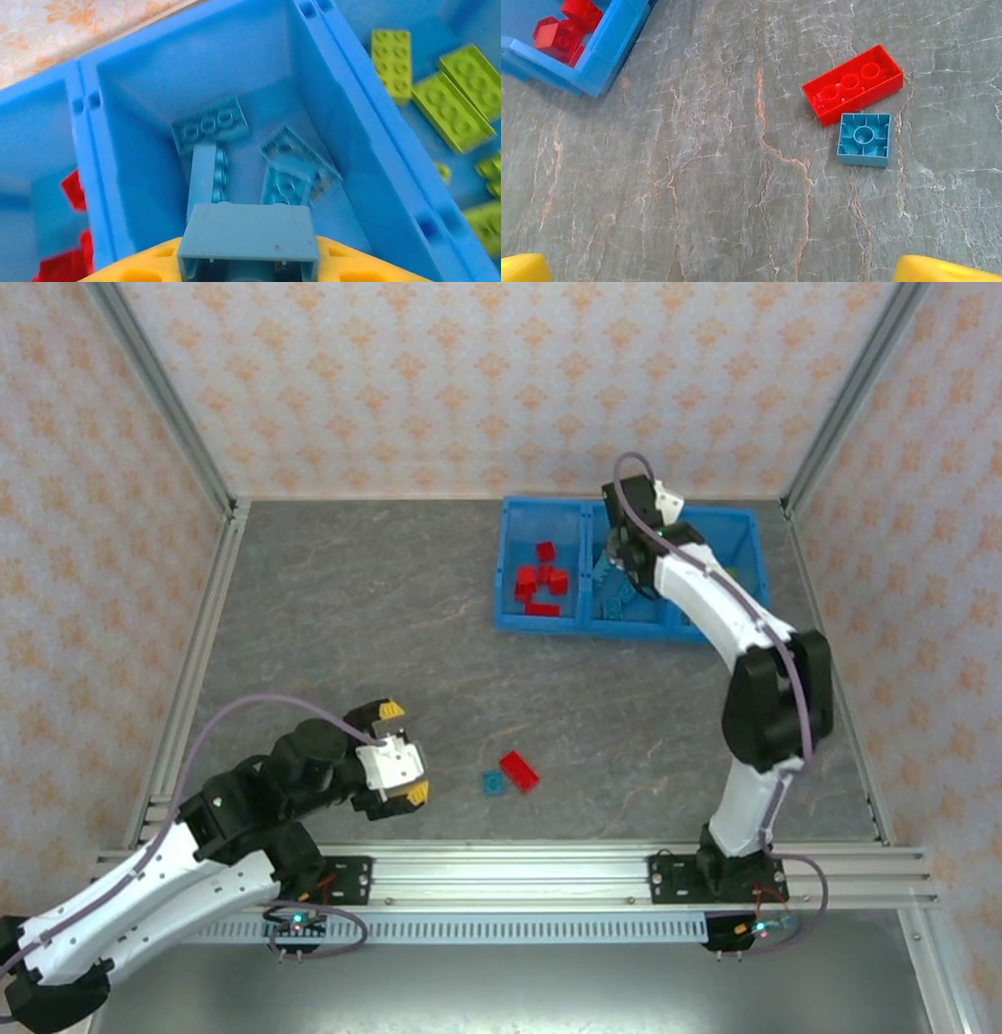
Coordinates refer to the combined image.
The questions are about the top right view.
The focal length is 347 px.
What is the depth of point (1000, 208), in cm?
20.2
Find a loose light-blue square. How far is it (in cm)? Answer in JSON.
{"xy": [865, 139], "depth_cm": 24.1}
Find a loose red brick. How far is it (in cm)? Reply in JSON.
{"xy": [852, 84], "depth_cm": 25.8}
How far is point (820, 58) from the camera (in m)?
0.30
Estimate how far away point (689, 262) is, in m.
0.28
